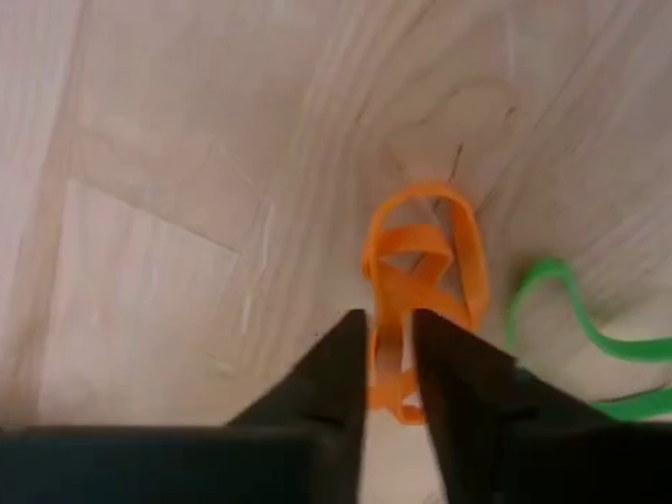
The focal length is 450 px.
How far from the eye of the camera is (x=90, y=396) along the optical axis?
0.154 meters

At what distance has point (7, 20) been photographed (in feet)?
0.313

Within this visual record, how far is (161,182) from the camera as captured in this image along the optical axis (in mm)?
110

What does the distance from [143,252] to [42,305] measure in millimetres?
42

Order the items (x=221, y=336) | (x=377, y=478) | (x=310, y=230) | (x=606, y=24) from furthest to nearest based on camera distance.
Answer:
(x=377, y=478), (x=221, y=336), (x=310, y=230), (x=606, y=24)

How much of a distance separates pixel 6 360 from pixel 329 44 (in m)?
0.144

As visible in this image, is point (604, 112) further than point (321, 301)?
No

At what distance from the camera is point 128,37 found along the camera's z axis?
0.094 metres

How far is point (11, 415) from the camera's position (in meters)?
0.164

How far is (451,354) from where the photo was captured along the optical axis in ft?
0.259

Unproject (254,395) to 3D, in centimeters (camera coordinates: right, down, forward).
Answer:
(-2.6, 4.5, 14.3)

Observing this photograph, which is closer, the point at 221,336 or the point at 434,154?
the point at 434,154

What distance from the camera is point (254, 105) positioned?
0.322 ft

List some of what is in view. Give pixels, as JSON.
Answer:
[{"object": "orange band", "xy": [417, 286]}, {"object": "green band", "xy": [622, 352]}]

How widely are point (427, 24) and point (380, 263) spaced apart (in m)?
0.052

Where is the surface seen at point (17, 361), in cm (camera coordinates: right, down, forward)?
(-10.4, 3.6, 14.9)

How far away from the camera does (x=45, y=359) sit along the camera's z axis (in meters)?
0.146

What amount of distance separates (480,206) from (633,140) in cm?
3.3
